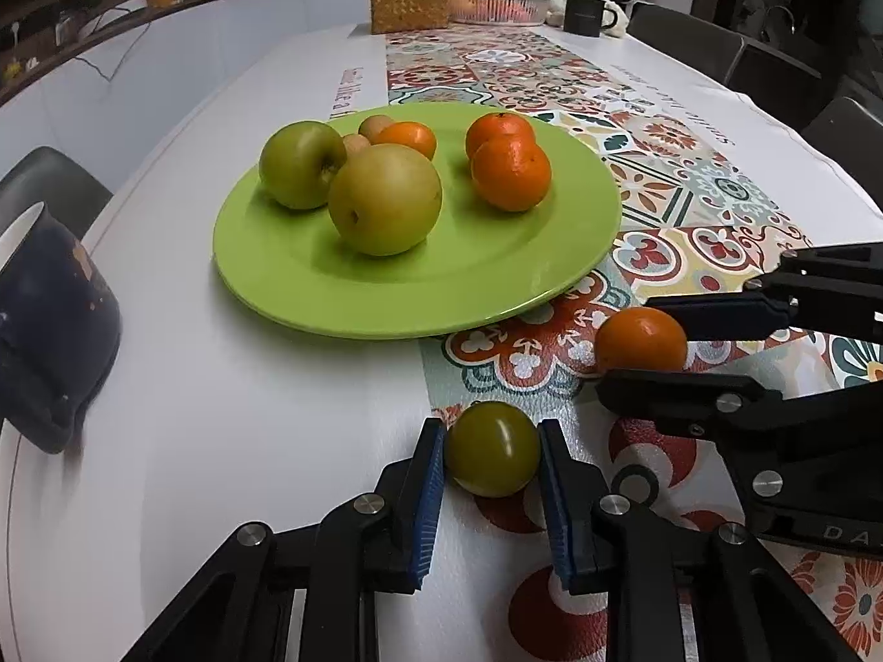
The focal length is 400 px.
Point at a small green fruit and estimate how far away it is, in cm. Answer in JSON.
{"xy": [493, 456], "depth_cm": 10.3}
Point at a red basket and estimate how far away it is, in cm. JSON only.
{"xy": [499, 6], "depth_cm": 63.7}
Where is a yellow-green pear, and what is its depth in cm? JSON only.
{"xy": [386, 199], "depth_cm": 14.5}
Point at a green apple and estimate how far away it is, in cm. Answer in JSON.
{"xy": [302, 164], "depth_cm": 16.8}
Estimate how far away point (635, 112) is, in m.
0.343
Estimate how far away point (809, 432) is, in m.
0.068
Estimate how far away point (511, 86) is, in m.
0.357
